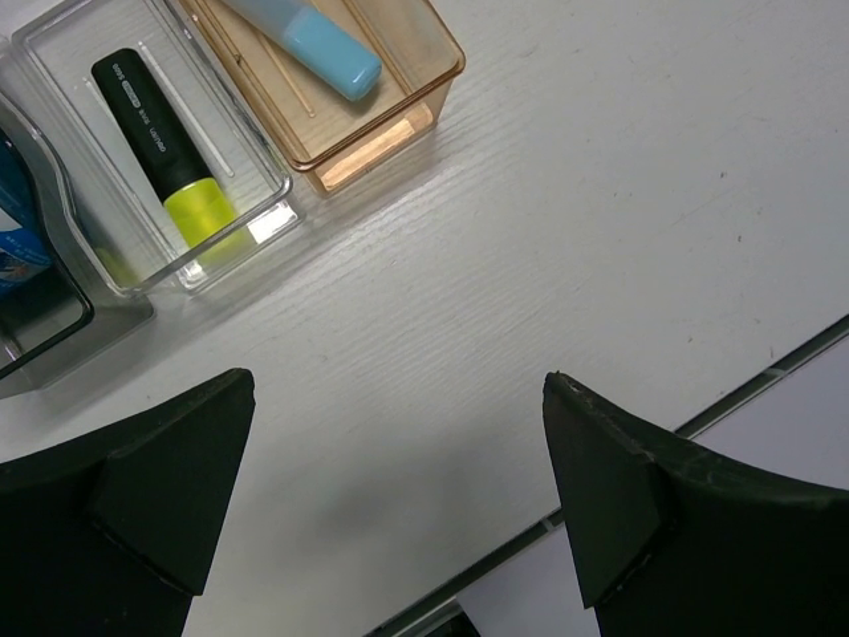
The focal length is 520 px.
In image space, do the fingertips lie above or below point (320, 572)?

above

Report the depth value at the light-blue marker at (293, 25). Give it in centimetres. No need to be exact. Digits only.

24

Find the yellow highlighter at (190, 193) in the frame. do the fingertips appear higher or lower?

lower

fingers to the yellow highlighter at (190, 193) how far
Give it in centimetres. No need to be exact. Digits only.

16

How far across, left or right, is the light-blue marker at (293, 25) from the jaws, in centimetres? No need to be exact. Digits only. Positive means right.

-5

